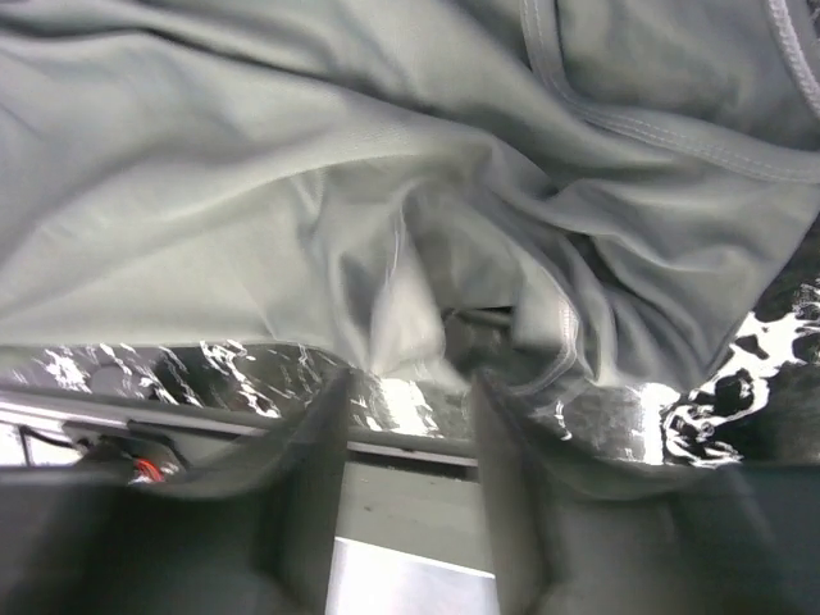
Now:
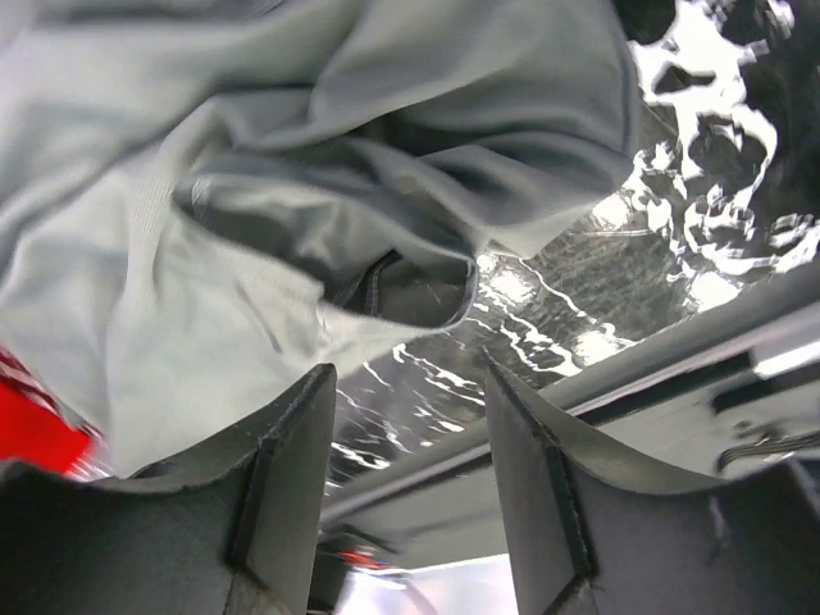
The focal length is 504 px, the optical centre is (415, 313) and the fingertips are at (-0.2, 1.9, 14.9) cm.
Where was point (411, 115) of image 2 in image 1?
[607, 250]
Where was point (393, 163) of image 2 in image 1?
[589, 282]
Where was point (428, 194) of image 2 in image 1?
[598, 320]
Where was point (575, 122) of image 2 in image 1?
[692, 332]
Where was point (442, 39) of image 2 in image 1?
[678, 234]
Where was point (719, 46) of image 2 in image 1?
[785, 346]
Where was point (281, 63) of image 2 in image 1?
[556, 148]
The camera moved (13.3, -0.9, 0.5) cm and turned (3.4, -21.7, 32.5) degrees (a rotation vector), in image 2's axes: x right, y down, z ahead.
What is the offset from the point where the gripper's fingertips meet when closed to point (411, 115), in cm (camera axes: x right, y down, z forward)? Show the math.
Match in image 1: (607, 250)
Lens distortion: small
Corrected for the turn = (607, 250) rotated by (-3.4, 21.7, -32.5) degrees = (781, 94)
Shift in x = 781 - 411 = 370 px
Pixels from centre = 781 - 415 = 366 px
Depth = (focal length * move right - pixels from centre * move ahead) / shift = (504 * 13.3 - 366 * 0.5) / 370 = (6703.2 - 183) / 370 = 6520.2 / 370 = 17.6 cm
Right of the camera = (x - centre x) * depth / focal length = (411 - 415) * 17.6 / 504 = -0.1 cm
Down from the camera = (y - centre y) * depth / focal length = (115 - 313) * 17.6 / 504 = -6.9 cm
Offset = (right, down, depth) - fingertips = (-0.1, -6.9, 17.6) - (-0.2, 1.9, 14.9) = (0.1, -8.8, 2.7) cm
Between the fingers? no
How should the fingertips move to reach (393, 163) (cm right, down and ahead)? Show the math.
Match in image 1: (589, 282)
Lens distortion: small
Corrected for the turn = (589, 282) rotated by (-3.4, 21.7, -32.5) degrees = (784, 139)
Shift in x = 784 - 393 = 391 px
Pixels from centre = 784 - 415 = 369 px
Depth = (focal length * move right - pixels from centre * move ahead) / shift = (504 * 13.3 - 369 * 0.5) / 391 = (6703.2 - 184.5) / 391 = 6518.7 / 391 = 16.7 cm
Right of the camera = (x - centre x) * depth / focal length = (393 - 415) * 16.7 / 504 = -0.7 cm
Down from the camera = (y - centre y) * depth / focal length = (163 - 313) * 16.7 / 504 = -5.0 cm
Offset = (right, down, depth) - fingertips = (-0.7, -5.0, 16.7) - (-0.2, 1.9, 14.9) = (-0.5, -6.9, 1.8) cm
Between the fingers? no
